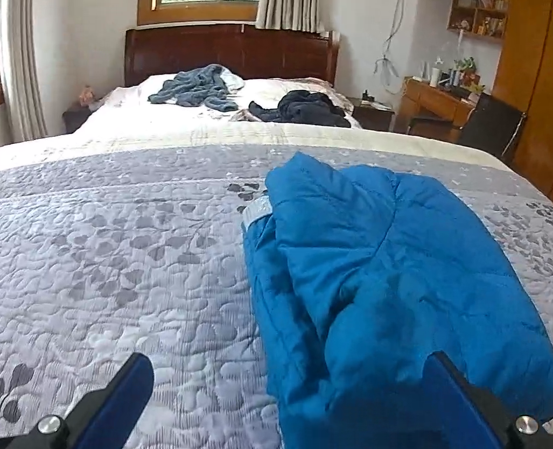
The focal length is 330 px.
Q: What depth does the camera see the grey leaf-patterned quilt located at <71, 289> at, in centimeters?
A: 30.6 cm.
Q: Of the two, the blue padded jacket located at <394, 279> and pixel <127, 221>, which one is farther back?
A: Pixel <127, 221>.
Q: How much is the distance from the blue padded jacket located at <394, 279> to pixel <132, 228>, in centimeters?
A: 33.7 cm.
